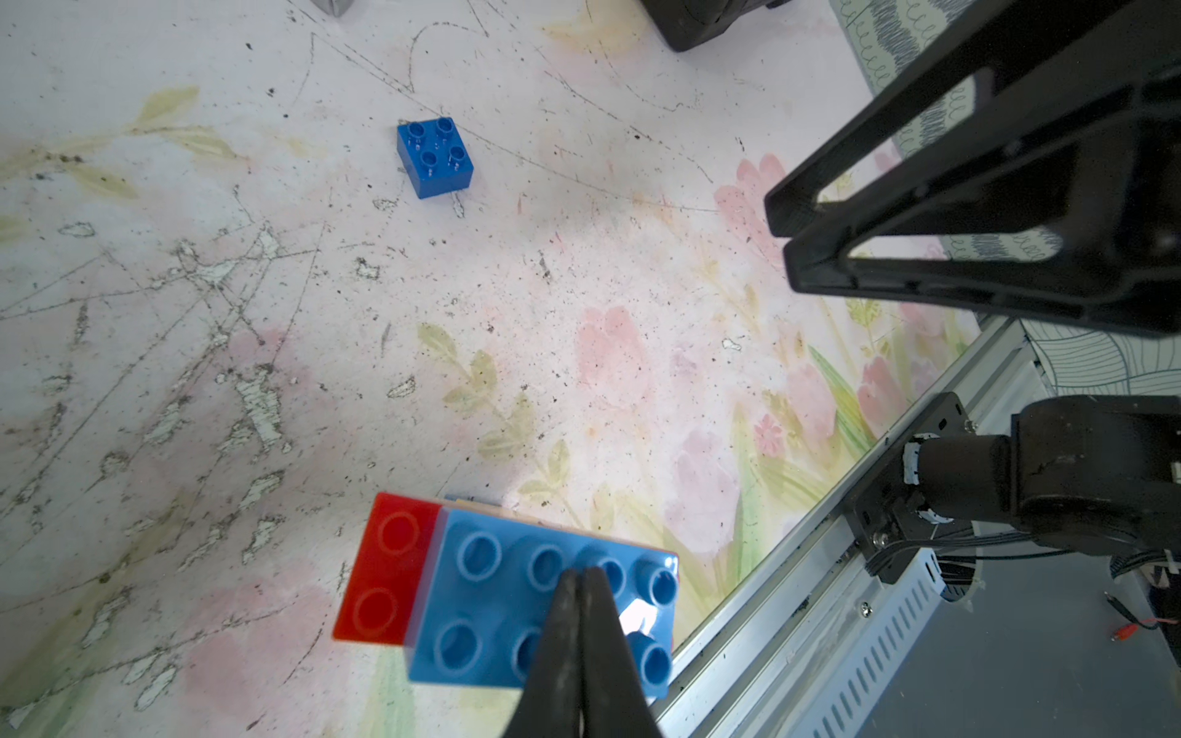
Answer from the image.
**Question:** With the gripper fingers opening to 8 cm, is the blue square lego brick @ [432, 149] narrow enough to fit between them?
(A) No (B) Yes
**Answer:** B

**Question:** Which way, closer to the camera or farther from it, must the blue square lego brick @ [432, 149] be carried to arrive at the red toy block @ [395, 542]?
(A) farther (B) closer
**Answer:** B

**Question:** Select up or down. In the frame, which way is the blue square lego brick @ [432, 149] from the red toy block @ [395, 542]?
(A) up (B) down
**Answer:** A

